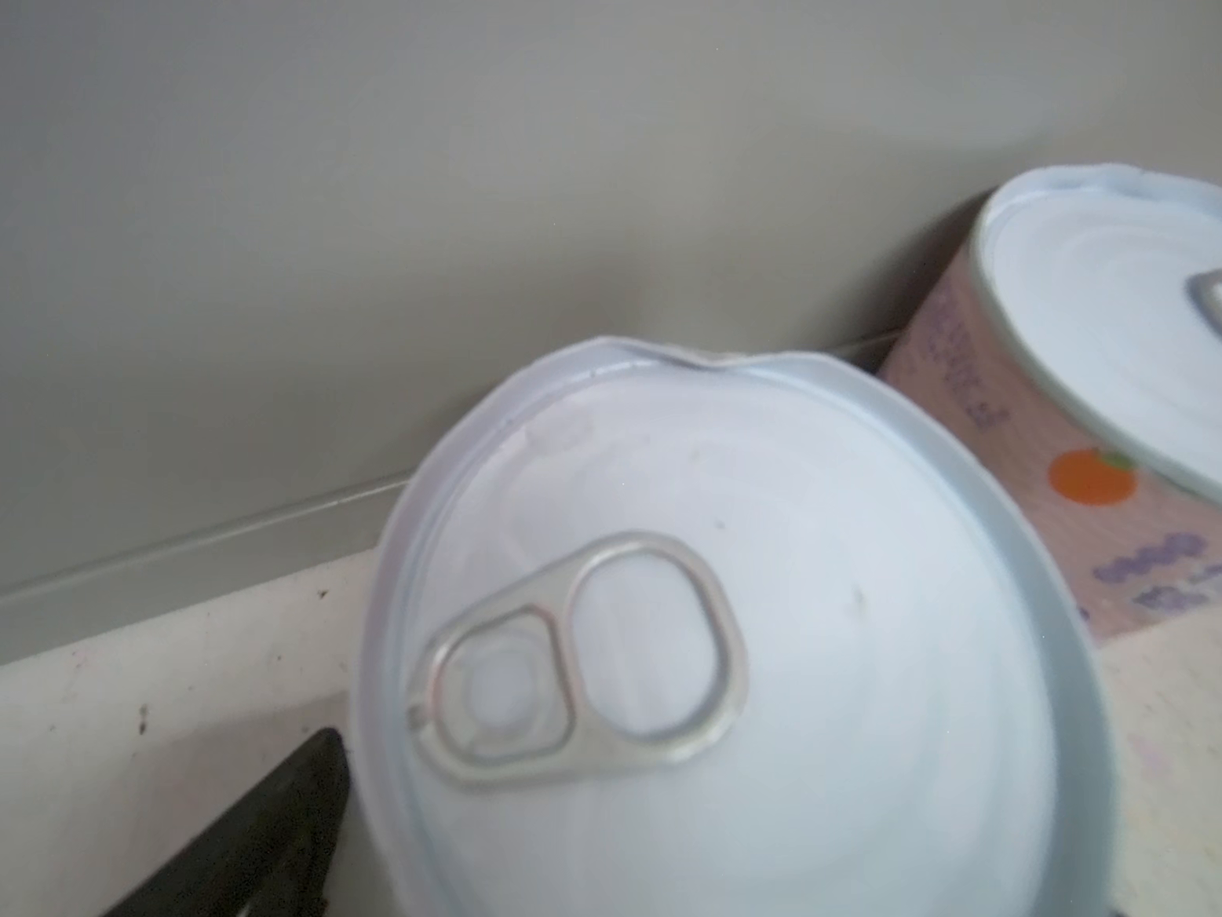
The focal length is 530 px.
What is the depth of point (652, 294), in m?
0.094
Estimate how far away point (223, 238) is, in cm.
6.2
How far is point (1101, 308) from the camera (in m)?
0.083
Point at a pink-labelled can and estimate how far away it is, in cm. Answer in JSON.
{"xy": [1125, 348], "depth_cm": 7.9}
